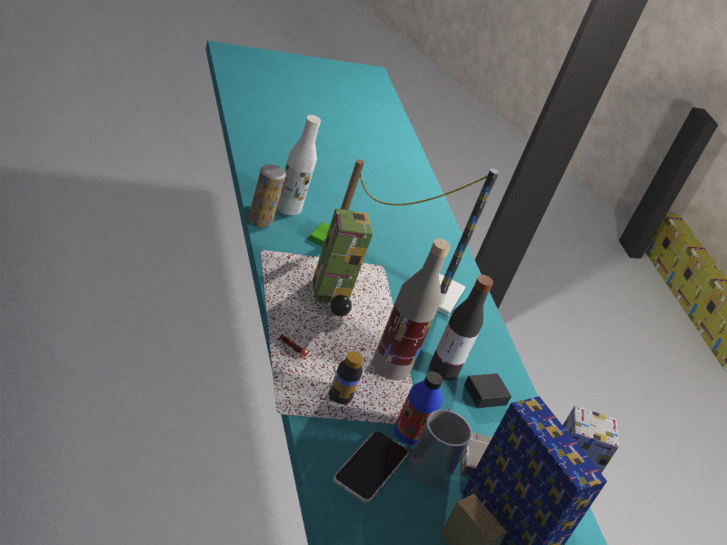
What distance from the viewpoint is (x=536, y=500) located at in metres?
1.510

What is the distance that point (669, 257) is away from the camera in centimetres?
410.5

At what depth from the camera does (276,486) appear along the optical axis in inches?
107.19

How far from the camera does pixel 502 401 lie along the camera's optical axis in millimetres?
1861

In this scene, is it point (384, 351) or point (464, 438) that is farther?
point (384, 351)

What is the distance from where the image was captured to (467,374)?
191.2 cm

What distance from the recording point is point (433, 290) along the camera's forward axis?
5.656 ft

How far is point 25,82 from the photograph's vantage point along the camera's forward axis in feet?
12.911

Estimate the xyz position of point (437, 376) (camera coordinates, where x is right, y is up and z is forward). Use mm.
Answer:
(126, -177, 1669)

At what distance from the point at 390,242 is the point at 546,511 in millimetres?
842

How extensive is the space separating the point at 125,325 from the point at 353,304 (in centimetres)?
128.4

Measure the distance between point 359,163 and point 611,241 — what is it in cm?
251.5

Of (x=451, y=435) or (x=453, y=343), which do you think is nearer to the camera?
(x=451, y=435)

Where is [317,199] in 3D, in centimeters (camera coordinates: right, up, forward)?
(-10.5, 16.7, 223.6)

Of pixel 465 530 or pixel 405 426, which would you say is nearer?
pixel 465 530

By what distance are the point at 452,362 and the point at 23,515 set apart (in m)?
1.244

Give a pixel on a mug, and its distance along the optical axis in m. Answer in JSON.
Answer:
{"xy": [436, 454], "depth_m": 1.616}

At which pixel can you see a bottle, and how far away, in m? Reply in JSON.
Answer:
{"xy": [411, 317], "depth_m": 1.745}

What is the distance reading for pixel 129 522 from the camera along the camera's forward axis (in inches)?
98.49
